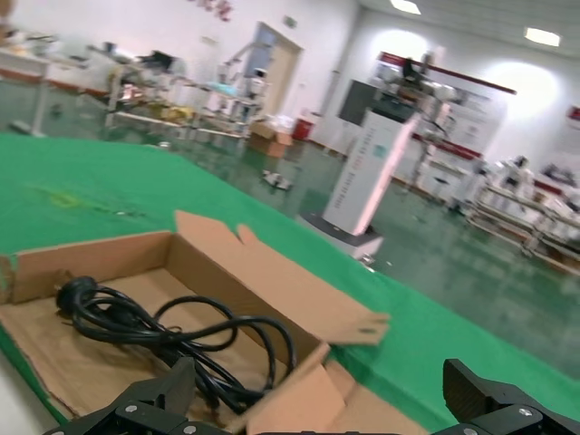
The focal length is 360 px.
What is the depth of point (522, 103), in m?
5.89
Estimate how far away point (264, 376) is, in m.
0.36
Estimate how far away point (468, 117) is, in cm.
628.8
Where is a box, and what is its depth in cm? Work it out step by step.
Location: (270, 142)
Edges: (251, 133), (286, 148)
Apparent size = √((286 - 251)² + (148 - 133)²) = 38 px
Real size ≈ 61.8 cm
Depth = focal length · real size / apparent size = 360 · 61.8 / 38 = 585.5 cm
